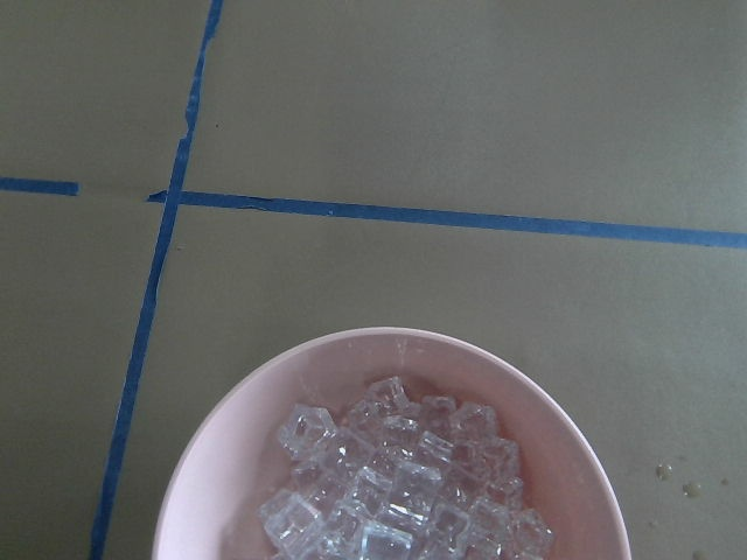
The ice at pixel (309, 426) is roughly three centimetres across.
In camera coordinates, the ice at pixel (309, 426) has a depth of thirty centimetres.
